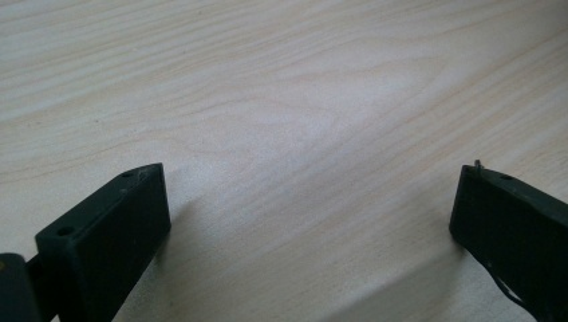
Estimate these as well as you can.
lens-to-spot at (126,86) distance = 12.4 centimeters
the spot at (383,142) depth estimate = 11.1 centimeters
the spot at (307,38) z distance from camera = 13.6 centimeters
distance from camera to the spot at (50,188) = 10.3 centimeters
the spot at (379,99) range from camera = 12.0 centimeters
depth of the spot at (378,179) = 10.4 centimeters
depth reading for the spot at (165,65) = 12.9 centimeters
